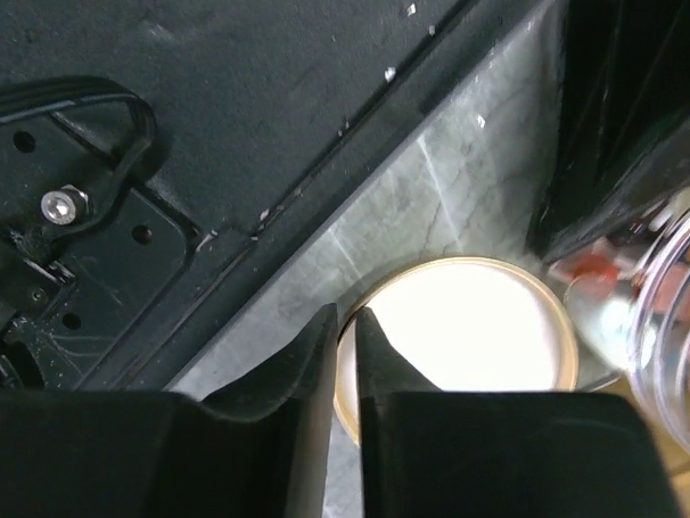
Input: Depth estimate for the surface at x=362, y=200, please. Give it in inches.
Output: roughly 5.7 inches
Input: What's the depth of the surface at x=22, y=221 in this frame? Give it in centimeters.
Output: roughly 14.1 centimeters
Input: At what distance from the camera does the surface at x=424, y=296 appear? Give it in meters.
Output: roughly 0.153 meters
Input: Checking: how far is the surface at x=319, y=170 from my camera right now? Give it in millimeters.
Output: roughly 142 millimeters
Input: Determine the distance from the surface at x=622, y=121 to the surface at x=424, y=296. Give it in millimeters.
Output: roughly 78 millimeters
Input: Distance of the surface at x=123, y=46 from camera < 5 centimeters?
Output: nope
